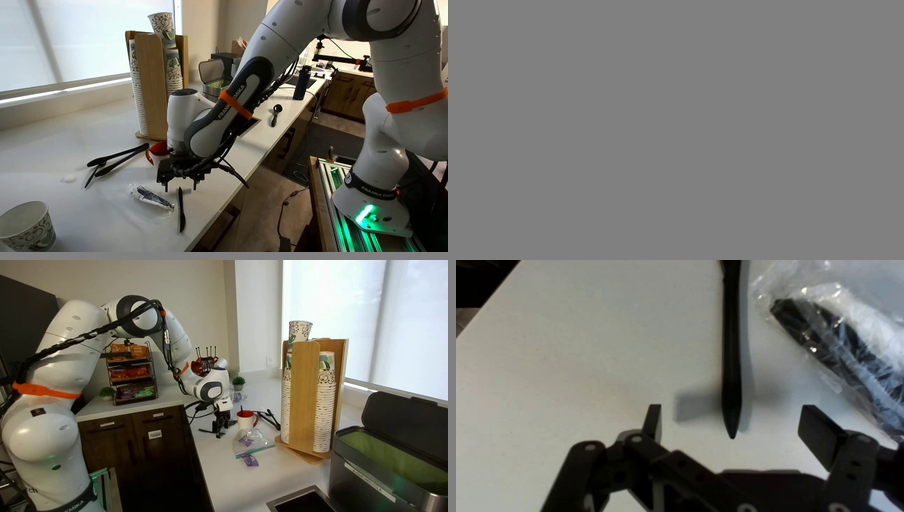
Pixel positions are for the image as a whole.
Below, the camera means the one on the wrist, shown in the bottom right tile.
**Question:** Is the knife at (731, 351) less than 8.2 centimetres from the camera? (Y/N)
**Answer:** N

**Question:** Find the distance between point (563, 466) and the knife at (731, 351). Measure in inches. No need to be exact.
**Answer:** 4 inches

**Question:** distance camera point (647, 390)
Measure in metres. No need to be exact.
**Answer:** 0.17 metres

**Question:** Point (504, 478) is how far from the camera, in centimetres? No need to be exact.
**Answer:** 18 centimetres

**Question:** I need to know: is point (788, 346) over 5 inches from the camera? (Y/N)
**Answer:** Y

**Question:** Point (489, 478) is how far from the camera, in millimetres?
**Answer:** 181 millimetres

